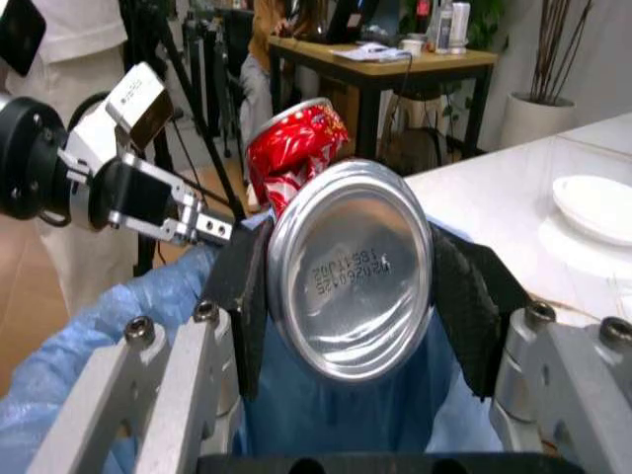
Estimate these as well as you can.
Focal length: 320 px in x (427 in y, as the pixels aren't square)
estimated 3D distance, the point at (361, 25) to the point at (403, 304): 70.3 in.
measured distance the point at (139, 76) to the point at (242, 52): 86.9 in.
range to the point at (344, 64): 51.1 in.
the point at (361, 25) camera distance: 66.0 in.
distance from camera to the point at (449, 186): 14.6 in.
